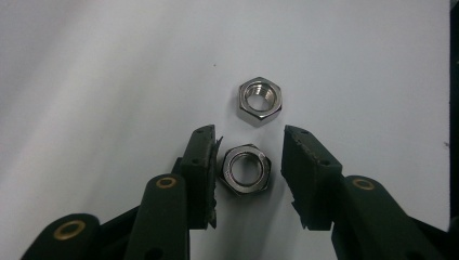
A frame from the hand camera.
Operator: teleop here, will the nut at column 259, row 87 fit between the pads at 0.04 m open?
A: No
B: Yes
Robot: B: Yes
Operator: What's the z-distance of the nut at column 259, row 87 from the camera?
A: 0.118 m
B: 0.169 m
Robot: A: 0.118 m
